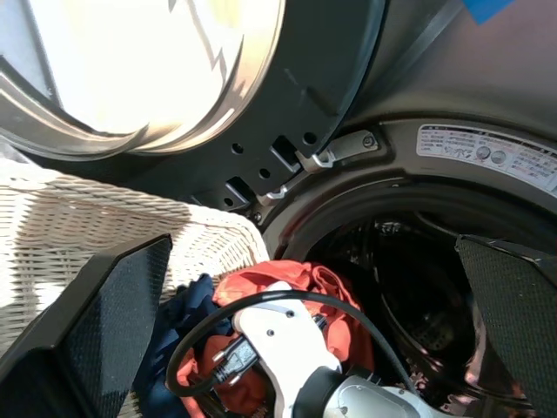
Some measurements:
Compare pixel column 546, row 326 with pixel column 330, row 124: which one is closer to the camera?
pixel column 546, row 326
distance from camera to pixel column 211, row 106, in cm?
24.9 cm
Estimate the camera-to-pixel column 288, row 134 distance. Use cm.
26.1 cm
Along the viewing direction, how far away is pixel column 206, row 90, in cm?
24.5 cm
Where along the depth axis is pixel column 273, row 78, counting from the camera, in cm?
23.6 cm
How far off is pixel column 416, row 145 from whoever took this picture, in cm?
25.9 cm
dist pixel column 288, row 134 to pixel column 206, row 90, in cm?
6.8 cm
